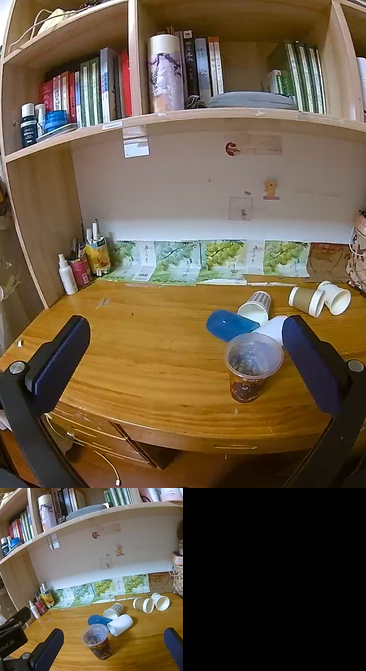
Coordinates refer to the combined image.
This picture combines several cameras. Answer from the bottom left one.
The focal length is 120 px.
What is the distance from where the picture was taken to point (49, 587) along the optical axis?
90.3 centimetres

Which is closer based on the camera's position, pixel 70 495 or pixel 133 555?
pixel 70 495

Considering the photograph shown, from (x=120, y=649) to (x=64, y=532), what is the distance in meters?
0.570

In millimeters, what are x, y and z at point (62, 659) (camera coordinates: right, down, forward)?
(-133, 308, 397)

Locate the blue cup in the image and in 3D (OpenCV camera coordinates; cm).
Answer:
(97,619), at (2.4, 16.9, 48.9)

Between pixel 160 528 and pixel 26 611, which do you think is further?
pixel 160 528

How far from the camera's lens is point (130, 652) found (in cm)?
34.2

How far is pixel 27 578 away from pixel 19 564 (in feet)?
0.378

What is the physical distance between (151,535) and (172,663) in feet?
2.032

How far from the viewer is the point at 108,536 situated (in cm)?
65.4

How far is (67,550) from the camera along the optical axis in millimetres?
754

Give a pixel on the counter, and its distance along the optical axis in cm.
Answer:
[151,644], 34.0 cm

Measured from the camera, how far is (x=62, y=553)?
0.770 m

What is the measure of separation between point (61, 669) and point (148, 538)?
2.460ft

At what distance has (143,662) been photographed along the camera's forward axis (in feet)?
0.939

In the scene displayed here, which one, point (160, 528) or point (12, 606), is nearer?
point (160, 528)

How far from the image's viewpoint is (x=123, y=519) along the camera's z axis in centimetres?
58.9

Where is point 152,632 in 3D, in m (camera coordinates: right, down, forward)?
(0.230, 0.202, 0.386)

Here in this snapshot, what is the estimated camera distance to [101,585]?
0.782 meters
